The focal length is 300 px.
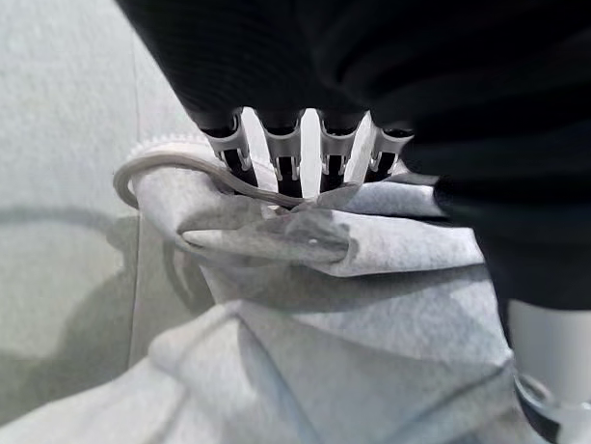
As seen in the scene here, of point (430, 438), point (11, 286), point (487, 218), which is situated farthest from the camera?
point (11, 286)

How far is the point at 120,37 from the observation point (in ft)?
0.81

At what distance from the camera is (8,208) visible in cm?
19.4

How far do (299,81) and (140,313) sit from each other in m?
0.20

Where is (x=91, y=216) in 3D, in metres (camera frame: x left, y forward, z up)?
(0.140, 0.214, 0.003)

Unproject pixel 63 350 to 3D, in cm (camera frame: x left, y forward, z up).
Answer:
(14.7, 19.2, -8.2)

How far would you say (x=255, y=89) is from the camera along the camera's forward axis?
0.08m

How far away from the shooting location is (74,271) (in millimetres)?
203

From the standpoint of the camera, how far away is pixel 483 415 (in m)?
0.08

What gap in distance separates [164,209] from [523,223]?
12.5 centimetres

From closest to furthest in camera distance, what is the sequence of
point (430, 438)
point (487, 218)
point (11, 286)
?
1. point (487, 218)
2. point (430, 438)
3. point (11, 286)

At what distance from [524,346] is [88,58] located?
303mm

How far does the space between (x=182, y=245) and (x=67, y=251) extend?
12.7 centimetres

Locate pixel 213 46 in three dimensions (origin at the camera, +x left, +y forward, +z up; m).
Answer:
(0.017, 0.065, 0.036)

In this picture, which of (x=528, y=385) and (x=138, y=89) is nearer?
(x=528, y=385)

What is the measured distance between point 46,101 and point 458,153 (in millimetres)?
266

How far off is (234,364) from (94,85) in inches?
9.12

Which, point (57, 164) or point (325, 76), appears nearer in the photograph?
point (325, 76)

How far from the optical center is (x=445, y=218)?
0.367ft

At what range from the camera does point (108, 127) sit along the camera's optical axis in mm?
230

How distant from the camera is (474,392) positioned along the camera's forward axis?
0.09 m

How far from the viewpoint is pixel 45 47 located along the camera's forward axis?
0.730 ft

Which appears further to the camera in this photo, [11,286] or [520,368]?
[11,286]
